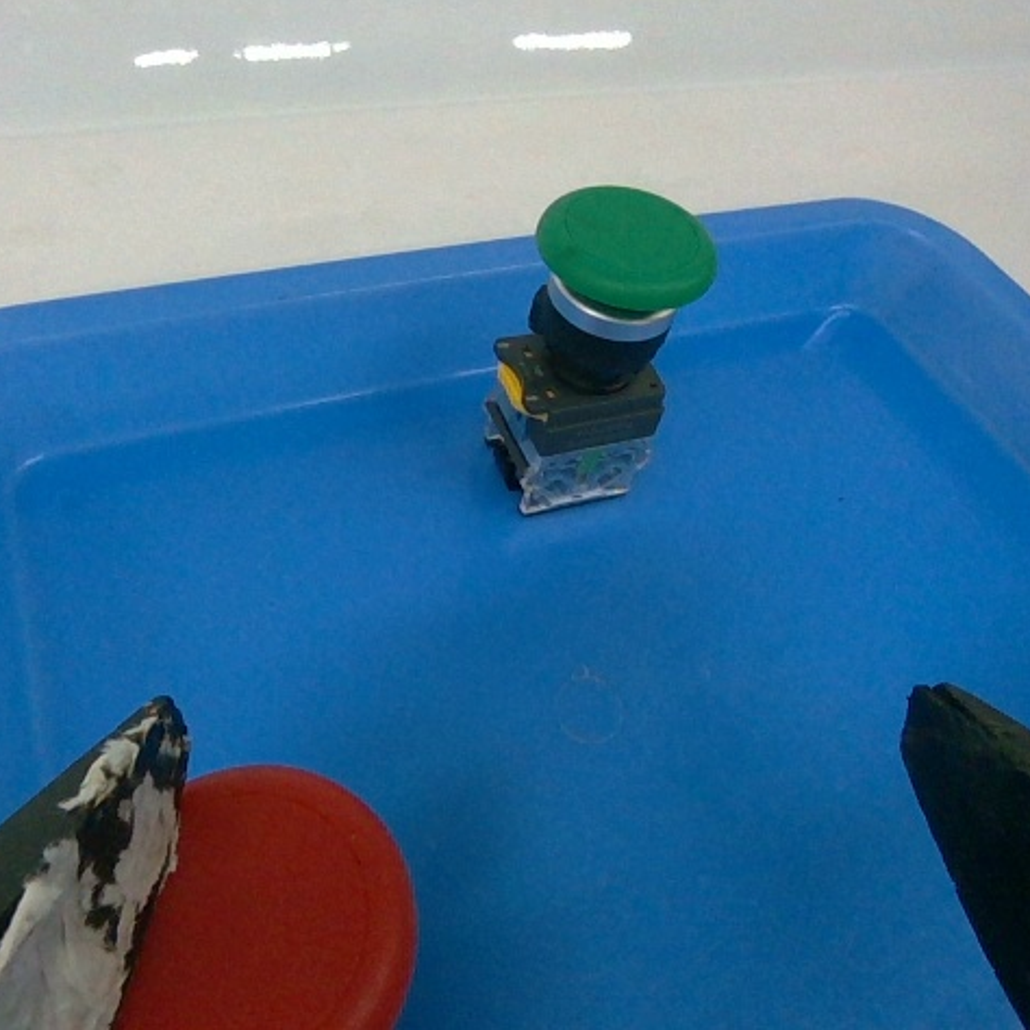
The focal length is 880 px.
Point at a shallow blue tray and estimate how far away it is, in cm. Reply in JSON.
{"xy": [618, 716], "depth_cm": 19.8}
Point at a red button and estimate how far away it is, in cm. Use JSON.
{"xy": [285, 920], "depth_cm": 9.4}
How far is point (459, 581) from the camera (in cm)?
21.3
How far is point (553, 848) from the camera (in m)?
0.178
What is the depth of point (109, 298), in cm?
21.3
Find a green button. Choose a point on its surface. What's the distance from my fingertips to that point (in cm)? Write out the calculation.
Where the fingertips would meet: at (547, 726), depth ≈ 10.0 cm
Green button: at (622, 246), depth ≈ 17.7 cm
Forward = object depth - fingertip depth = 17.7 - 10.0 = 7.7 cm
Right of the fingertips ≈ 2.2 cm
Down from the fingertips ≈ -8.0 cm
Distance = √(forward² + right² + down²) = √(7.7² + 2.2² + (-8.0)²) = 11.3 cm
